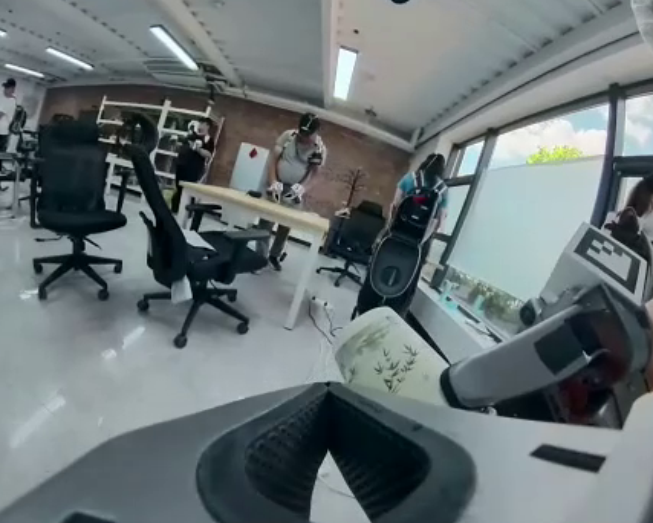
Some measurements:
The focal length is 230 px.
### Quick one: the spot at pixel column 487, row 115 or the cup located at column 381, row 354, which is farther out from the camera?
The spot at pixel column 487, row 115, it's more distant.

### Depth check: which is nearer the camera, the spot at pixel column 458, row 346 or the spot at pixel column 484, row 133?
The spot at pixel column 458, row 346 is the nearer one.

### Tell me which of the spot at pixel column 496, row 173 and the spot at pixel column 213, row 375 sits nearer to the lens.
The closer one is the spot at pixel column 213, row 375.

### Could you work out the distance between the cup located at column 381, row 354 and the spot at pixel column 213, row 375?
My estimate is 1.13m.

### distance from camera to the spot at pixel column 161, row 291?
I'd estimate 1.45m.

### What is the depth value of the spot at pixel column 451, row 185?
Looks like 3.35m.

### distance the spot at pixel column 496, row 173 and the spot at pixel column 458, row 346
It's about 2.19m.

